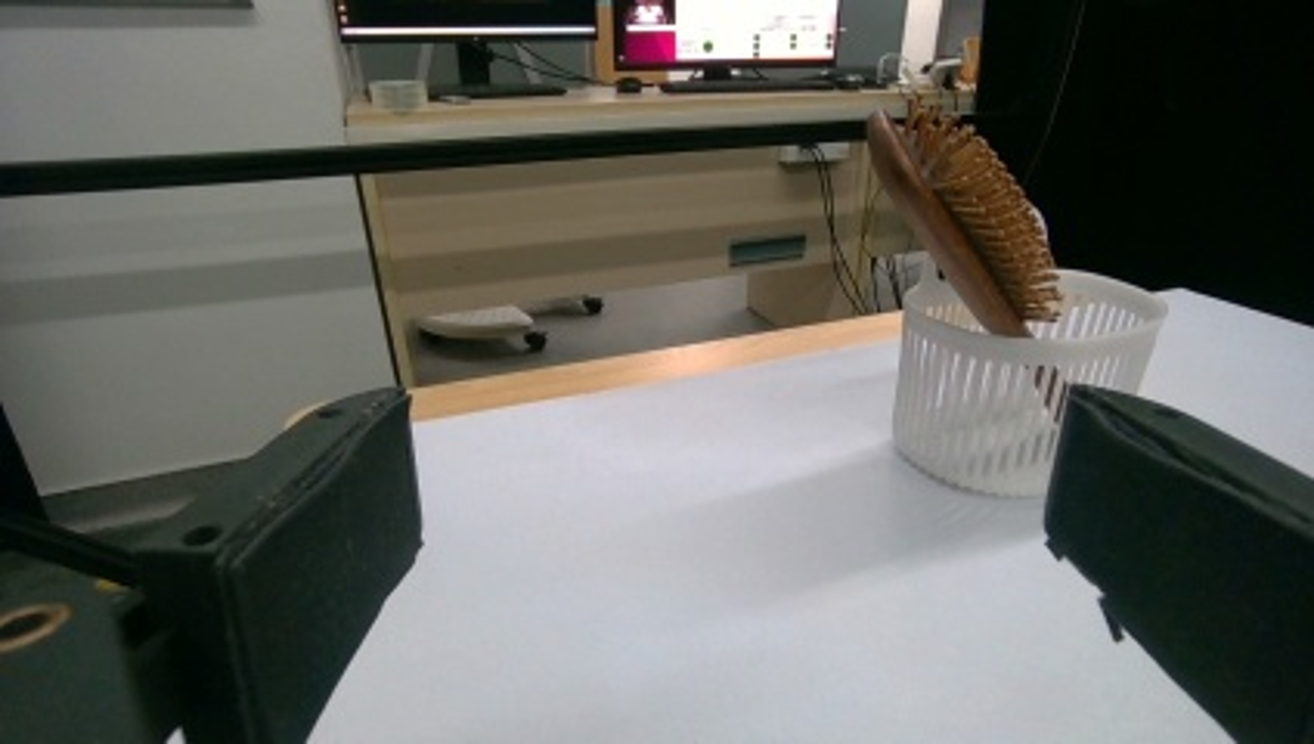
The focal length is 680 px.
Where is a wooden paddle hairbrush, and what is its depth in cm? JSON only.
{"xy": [968, 212], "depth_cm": 27.6}
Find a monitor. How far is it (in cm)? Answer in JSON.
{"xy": [717, 38], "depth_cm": 173.0}
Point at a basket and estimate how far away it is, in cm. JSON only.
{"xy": [983, 382], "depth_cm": 32.6}
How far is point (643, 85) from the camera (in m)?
1.74
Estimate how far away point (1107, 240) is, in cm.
150.4
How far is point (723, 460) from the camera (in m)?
0.39
